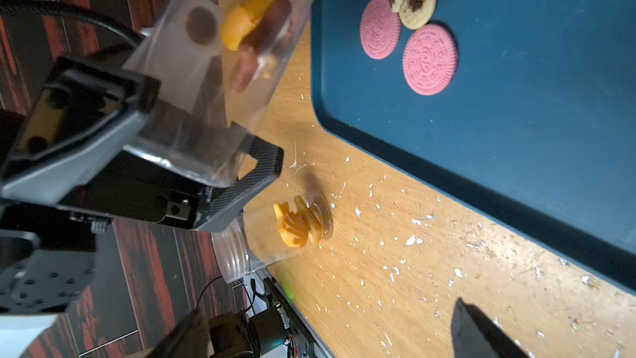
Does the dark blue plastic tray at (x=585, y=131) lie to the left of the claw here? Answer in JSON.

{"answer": false}

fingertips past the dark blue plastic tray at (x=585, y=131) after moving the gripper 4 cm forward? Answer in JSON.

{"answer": false}

